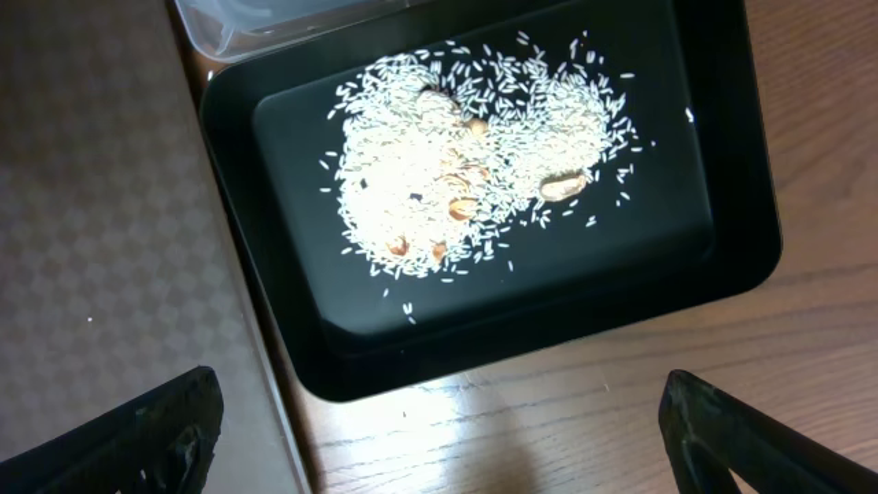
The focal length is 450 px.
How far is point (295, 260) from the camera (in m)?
0.271
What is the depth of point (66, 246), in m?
0.270
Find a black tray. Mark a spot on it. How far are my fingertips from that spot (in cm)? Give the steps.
Where the fingertips would meet: at (433, 408), depth ≈ 9.5 cm
Black tray: at (742, 206), depth ≈ 24.8 cm
Forward = object depth - fingertip depth = 24.8 - 9.5 = 15.3 cm
Right of the fingertips ≈ 17.3 cm
Down from the fingertips ≈ -5.6 cm
Straight-line distance = √(forward² + right² + down²) = √(15.3² + 17.3² + (-5.6)²) = 23.8 cm
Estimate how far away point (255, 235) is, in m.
0.243
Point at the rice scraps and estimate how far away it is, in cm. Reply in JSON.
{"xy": [467, 163], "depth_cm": 25.9}
